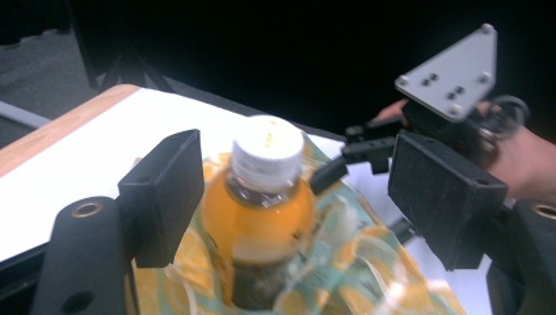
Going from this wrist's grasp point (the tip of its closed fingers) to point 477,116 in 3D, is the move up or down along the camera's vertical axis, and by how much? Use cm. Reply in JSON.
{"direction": "up", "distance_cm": 2.5}

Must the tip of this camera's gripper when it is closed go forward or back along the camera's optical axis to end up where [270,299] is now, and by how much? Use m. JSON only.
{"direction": "forward", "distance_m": 0.065}

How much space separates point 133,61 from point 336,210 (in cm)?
134.3

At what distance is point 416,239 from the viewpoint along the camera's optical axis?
292mm

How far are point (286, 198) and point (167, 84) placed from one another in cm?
136.2

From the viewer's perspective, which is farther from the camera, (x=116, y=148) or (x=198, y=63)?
(x=198, y=63)

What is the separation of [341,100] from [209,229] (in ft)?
3.54

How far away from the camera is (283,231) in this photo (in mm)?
131

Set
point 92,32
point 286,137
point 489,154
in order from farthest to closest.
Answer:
point 92,32
point 489,154
point 286,137

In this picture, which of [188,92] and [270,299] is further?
[188,92]

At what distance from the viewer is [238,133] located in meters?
0.12

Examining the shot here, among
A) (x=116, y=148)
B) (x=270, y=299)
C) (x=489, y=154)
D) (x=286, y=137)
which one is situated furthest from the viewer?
(x=116, y=148)

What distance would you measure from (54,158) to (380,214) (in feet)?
1.21

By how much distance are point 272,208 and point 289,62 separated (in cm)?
106.7

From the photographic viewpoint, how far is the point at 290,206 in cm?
13.2

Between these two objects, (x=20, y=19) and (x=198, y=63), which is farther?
(x=20, y=19)

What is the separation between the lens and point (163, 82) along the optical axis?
132.8cm

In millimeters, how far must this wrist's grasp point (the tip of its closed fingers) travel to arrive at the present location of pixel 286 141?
12

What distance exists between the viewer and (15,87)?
149.6 cm

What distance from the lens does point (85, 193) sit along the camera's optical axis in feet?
0.94

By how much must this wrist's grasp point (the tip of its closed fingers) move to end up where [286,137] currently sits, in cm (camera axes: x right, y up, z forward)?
(-0.1, 0.4, 1.3)

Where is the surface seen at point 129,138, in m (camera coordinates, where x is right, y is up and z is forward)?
(-0.187, 0.024, 0.356)

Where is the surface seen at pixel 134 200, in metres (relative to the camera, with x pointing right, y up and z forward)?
(-0.035, -0.010, 0.069)

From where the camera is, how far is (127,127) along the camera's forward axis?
37.2cm

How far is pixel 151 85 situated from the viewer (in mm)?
1403

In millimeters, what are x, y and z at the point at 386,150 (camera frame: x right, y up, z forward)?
(96, 7, 253)

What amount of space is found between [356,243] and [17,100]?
1.86 metres
